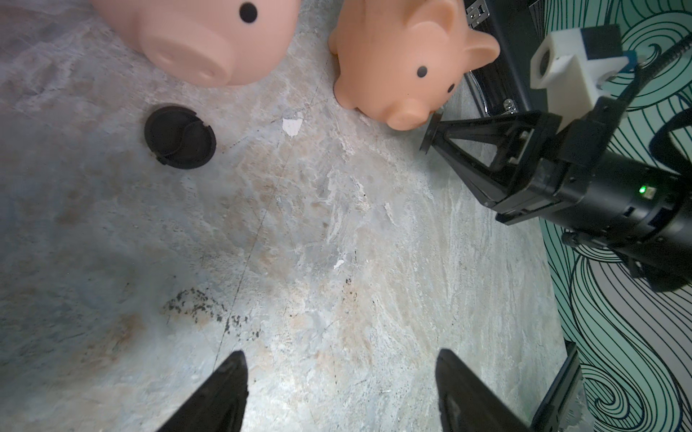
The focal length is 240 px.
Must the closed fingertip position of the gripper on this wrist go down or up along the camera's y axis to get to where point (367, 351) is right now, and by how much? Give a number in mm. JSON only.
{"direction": "down", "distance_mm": 56}

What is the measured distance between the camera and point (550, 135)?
0.576 feet

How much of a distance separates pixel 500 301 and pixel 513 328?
51mm

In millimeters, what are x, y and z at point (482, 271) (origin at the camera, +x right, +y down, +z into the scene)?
(204, 69, 348)

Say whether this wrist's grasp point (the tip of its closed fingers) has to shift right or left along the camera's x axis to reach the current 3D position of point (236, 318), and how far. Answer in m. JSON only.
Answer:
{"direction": "left", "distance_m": 0.067}

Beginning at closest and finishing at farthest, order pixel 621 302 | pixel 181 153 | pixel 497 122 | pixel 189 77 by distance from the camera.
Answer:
1. pixel 189 77
2. pixel 181 153
3. pixel 497 122
4. pixel 621 302

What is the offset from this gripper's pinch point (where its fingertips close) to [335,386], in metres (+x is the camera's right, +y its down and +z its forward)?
(-0.004, 0.071, 0.093)

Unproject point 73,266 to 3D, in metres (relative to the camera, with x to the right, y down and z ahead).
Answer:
(-0.130, 0.021, 0.118)

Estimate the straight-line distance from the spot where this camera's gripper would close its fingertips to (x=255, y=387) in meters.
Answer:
0.10

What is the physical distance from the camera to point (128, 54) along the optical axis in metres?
0.14

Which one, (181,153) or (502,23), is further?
(502,23)

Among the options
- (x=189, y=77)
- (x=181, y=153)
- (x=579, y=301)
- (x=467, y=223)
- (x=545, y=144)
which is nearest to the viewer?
(x=189, y=77)

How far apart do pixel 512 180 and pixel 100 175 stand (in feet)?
0.85

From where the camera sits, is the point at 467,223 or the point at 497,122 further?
the point at 467,223

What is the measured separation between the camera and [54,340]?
4.37 inches

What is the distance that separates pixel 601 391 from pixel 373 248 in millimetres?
687

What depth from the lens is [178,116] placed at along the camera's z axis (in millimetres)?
149

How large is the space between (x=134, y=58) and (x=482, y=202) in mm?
271

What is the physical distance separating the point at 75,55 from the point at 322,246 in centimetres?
17.7

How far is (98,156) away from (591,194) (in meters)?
0.29

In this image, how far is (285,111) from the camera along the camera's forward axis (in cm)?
19.8

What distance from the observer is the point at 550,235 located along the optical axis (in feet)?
1.80

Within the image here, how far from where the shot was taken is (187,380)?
0.14 m

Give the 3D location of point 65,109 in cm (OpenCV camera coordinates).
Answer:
(-14.1, -5.3, 12.4)

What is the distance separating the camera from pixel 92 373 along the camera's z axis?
0.381ft

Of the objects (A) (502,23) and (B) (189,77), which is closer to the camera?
(B) (189,77)

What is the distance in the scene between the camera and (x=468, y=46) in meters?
0.17
